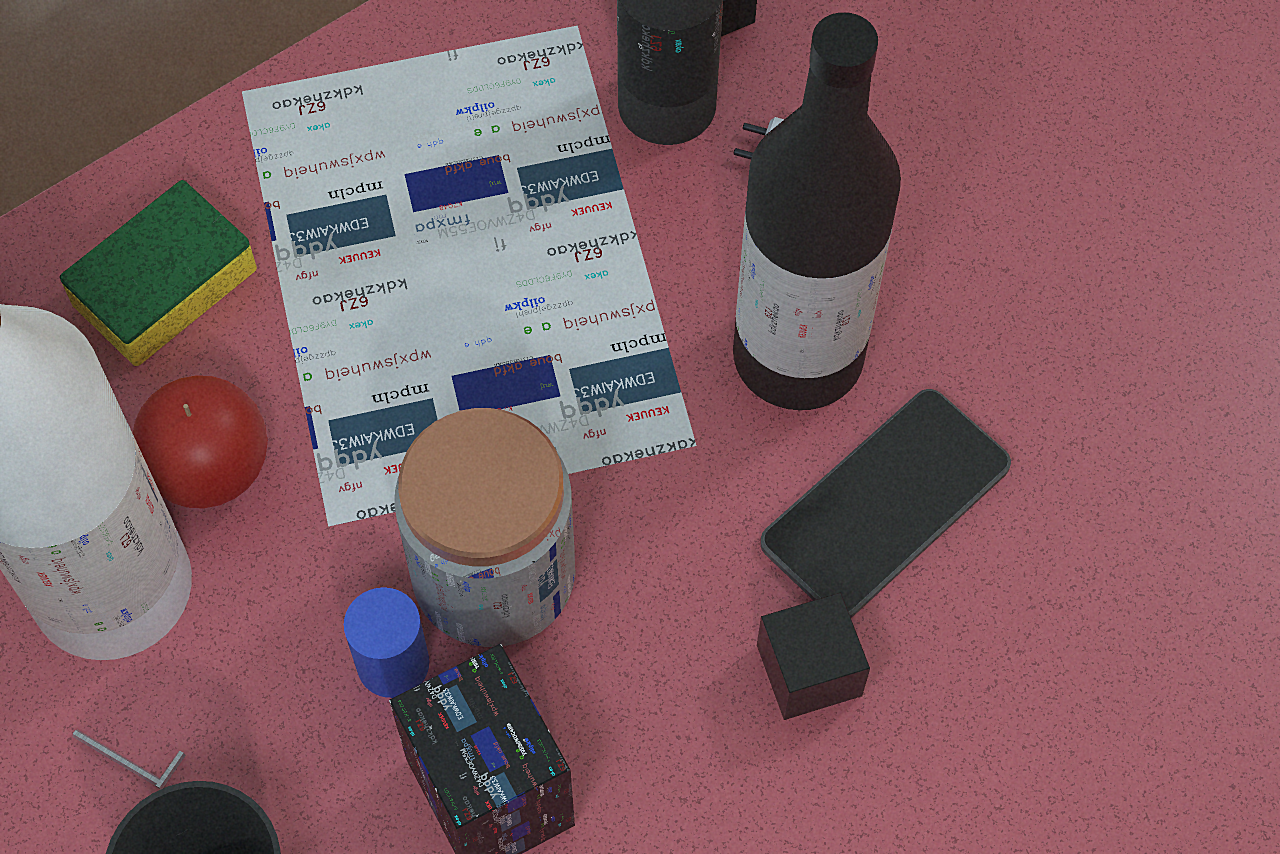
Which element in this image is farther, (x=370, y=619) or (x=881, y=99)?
(x=881, y=99)

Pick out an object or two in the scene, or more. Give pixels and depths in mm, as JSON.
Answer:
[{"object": "box", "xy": [485, 757], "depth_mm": 1064}, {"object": "sponge", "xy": [159, 272], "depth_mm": 1255}]

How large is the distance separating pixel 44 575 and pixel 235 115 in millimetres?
372

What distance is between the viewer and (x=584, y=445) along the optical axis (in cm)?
124.6

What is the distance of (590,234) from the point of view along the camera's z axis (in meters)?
1.307

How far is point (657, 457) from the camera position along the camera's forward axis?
1.243 metres

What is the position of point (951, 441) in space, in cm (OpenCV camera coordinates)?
(17.4, 0.8, 123.9)

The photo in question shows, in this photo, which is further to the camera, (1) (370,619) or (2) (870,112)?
(2) (870,112)

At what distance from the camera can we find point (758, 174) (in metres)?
1.096

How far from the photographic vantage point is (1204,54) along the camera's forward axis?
4.481 feet

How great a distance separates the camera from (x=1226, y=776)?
3.818 ft

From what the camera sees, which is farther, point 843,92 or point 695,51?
point 695,51

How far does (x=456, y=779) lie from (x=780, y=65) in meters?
0.523

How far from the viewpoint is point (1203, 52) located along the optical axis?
136.6 cm

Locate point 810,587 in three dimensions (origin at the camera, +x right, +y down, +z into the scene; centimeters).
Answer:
(9.2, 8.7, 120.0)

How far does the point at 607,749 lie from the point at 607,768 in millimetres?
10

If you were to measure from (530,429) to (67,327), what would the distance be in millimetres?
236

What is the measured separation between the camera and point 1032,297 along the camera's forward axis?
1290mm
